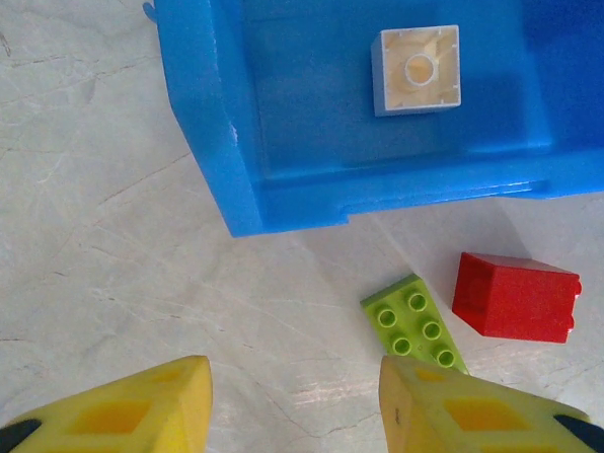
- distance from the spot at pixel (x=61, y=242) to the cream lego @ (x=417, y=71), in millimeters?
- 179 mm.
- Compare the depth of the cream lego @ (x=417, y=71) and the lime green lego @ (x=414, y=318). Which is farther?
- The lime green lego.
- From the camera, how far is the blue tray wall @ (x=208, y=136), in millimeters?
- 86 mm.
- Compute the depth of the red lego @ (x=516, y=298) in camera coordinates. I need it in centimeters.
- 17.1 cm.
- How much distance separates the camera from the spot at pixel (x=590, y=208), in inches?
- 7.9 in.
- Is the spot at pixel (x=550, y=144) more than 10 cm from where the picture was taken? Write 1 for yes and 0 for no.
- 1
